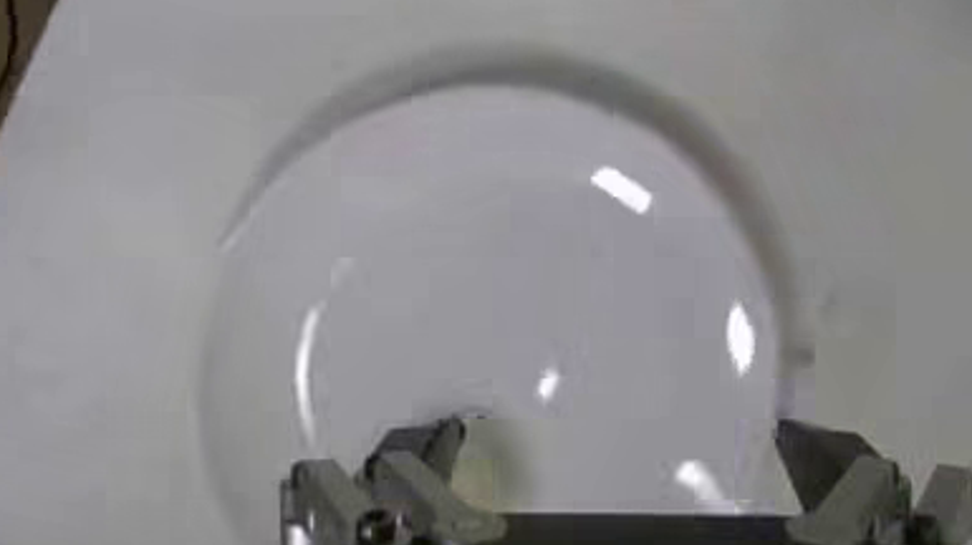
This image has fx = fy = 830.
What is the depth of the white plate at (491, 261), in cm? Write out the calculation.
True size ≈ 29.0 cm
Edge pixels: (210, 340), (762, 280)
Apparent size = √((762 − 210)² + (340 − 280)²) = 555 px
Depth = focal length × true size ÷ apparent size = 830 × 29.0 ÷ 555 = 43.4 cm
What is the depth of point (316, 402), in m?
0.446
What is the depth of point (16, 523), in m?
0.439
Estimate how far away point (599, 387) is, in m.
0.470
